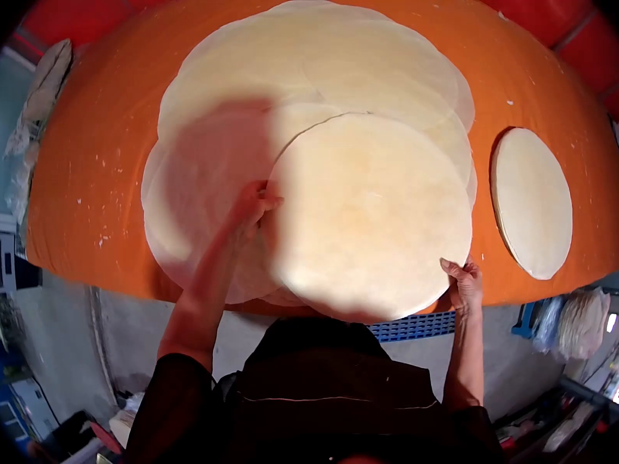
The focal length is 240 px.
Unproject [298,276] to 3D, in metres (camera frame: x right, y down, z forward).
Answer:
(-0.019, 0.074, 0.394)

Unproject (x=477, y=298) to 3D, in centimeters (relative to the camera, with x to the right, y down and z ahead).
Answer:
(28.1, 11.2, 31.6)

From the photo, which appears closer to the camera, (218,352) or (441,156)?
(441,156)

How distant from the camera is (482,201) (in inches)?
16.54

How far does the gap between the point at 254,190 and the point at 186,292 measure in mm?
190

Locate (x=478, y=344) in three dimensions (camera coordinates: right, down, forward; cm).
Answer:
(29.2, 19.4, 29.9)

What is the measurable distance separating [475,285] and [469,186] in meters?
0.210

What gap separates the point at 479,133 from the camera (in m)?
0.421

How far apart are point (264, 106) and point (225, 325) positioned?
1.153 meters

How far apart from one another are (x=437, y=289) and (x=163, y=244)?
531mm

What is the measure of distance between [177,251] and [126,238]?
16.0 centimetres

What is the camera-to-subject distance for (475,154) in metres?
0.419

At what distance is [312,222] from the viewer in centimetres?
39.6

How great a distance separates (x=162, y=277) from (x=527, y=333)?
6.823ft

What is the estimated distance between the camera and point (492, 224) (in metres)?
0.417

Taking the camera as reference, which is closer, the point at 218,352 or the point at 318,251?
the point at 318,251

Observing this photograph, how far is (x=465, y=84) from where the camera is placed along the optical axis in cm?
43.2

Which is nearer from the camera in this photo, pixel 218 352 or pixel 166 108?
pixel 166 108

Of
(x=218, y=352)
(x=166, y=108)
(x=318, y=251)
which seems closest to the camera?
(x=318, y=251)

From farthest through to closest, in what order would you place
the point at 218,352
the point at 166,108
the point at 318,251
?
the point at 218,352 → the point at 166,108 → the point at 318,251

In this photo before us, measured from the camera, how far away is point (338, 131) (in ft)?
1.385

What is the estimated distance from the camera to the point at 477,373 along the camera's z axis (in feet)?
0.902

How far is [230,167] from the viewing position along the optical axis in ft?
1.390
